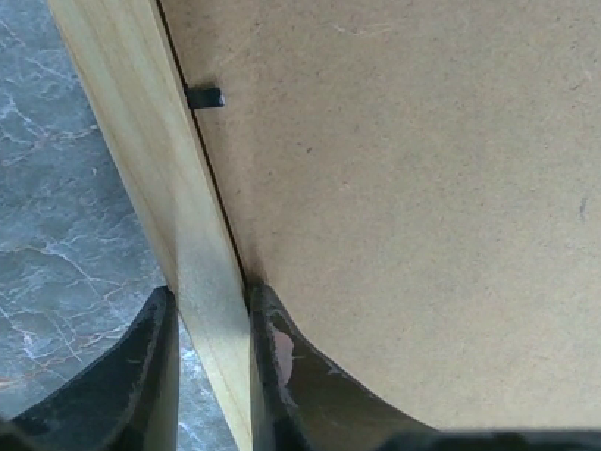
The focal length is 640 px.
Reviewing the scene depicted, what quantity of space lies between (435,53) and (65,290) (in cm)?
10.1

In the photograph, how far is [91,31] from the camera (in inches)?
4.19

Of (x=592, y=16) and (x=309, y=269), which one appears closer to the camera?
(x=592, y=16)

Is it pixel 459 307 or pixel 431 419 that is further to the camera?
pixel 431 419

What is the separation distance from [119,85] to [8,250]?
5.5cm

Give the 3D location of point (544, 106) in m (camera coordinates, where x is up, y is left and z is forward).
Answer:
(0.024, -0.048, 0.133)

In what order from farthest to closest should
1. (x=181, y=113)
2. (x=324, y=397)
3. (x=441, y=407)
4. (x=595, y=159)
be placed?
(x=441, y=407) > (x=595, y=159) > (x=181, y=113) > (x=324, y=397)

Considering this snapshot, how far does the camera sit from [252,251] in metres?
0.150

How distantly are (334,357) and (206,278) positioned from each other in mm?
50

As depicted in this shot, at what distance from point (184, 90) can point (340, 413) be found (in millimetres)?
70

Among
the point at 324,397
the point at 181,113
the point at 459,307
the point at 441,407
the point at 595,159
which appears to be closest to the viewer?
the point at 324,397

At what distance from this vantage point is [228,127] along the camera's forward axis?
5.04 inches

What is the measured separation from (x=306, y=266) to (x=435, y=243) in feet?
0.101

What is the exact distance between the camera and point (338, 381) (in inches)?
3.60

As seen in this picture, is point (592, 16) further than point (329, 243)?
No

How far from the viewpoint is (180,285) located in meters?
0.147

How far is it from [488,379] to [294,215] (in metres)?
0.086

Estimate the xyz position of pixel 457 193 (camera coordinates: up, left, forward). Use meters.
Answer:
(0.007, -0.034, 0.146)

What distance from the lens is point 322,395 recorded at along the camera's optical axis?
0.278 feet

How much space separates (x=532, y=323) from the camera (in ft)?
0.577

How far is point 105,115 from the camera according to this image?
117mm

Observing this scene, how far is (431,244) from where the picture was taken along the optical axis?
6.08 inches

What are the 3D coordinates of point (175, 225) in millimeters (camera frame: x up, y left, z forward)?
(0, 28, 136)
